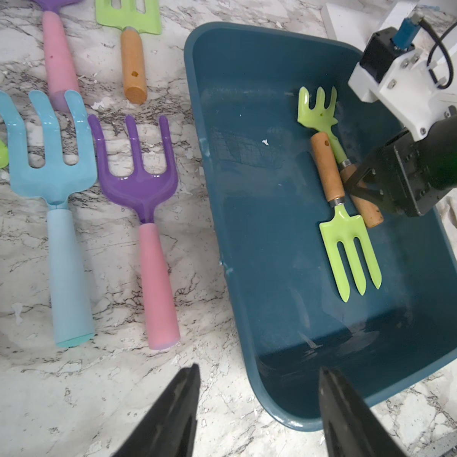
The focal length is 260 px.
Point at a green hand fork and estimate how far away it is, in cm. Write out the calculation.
Location: (347, 227)
Endpoints: (311, 137), (363, 293)
Size in pixels = √((363 − 311)² + (293 − 137)²) = 164 px
Real size ≈ 18.8 cm
Depth = focal length × real size ÷ size in pixels = 260 × 18.8 ÷ 164 = 29.8 cm
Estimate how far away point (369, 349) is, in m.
0.271
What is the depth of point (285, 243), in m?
0.289
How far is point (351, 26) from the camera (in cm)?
43.1
